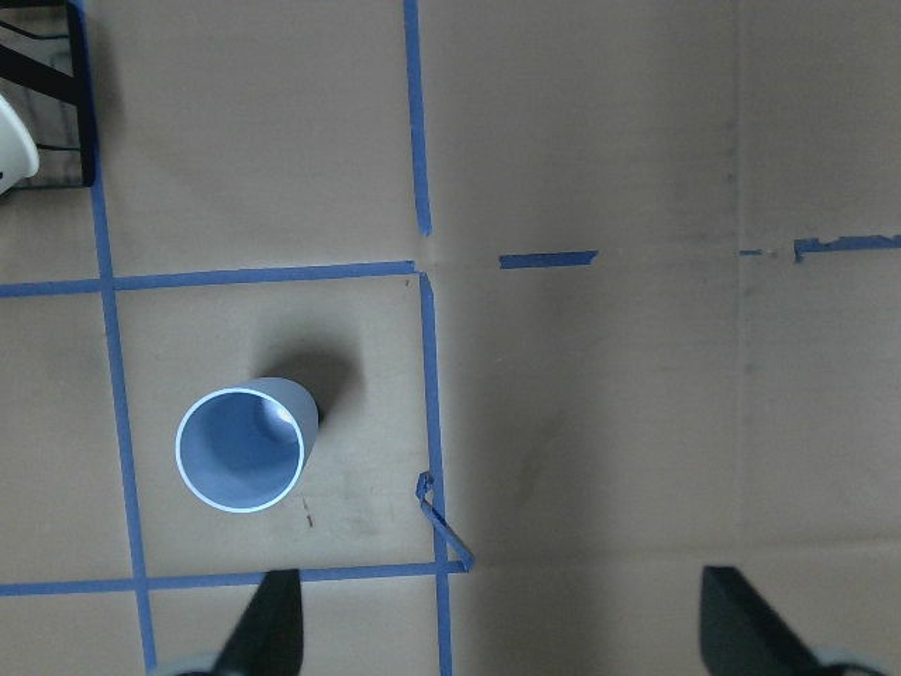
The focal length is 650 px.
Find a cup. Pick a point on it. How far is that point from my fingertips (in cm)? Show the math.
Where the fingertips would meet: at (504, 574), depth ≈ 16.0 cm
Cup: at (245, 437), depth ≈ 48.7 cm
Ahead = object depth - fingertip depth = 48.7 - 16.0 = 32.7 cm
Right of the fingertips ≈ -17.0 cm
Down from the fingertips ≈ 1.6 cm
Straight-line distance = √(ahead² + right² + down²) = √(32.7² + (-17.0)² + 1.6²) = 36.9 cm
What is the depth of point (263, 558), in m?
0.520
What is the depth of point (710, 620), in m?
0.140
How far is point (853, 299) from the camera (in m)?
0.495
